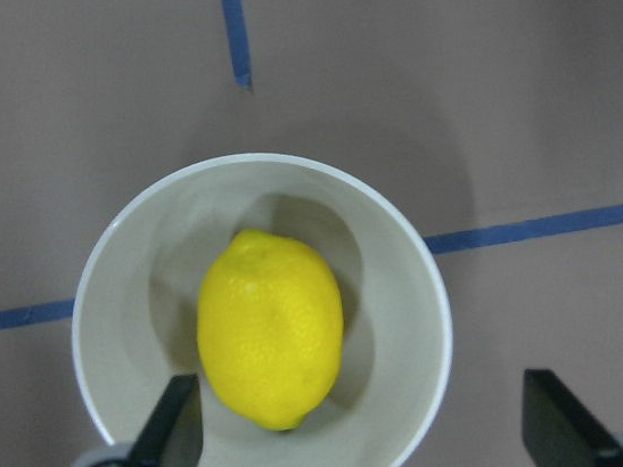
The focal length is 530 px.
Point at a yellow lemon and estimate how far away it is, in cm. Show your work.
Pixel: (269, 304)
Endpoints: (269, 234), (269, 428)
Apparent span = 428 − 234 = 194 px
True span ≈ 8.8 cm
Distance from the camera = focal length × true span ÷ apparent span = 530 × 8.8 ÷ 194 = 24.0 cm
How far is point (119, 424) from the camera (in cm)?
22.5
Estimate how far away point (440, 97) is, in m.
0.27
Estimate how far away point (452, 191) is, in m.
0.27
